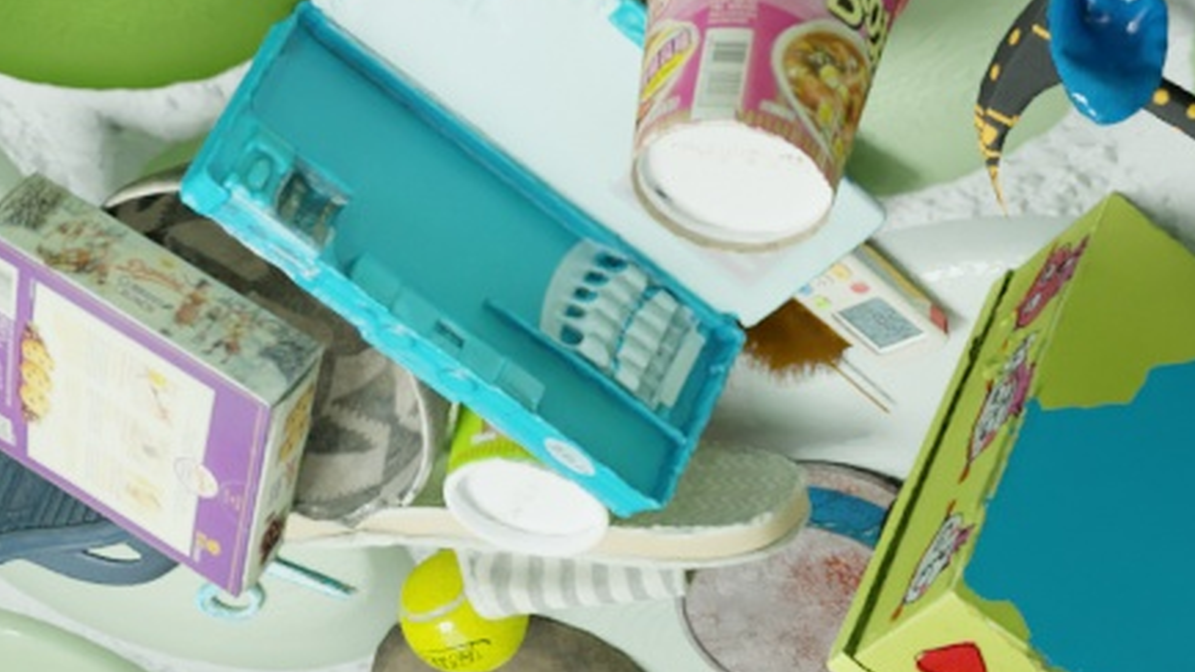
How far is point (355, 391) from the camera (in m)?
1.03
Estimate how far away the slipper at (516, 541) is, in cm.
115.9
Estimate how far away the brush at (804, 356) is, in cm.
107.2
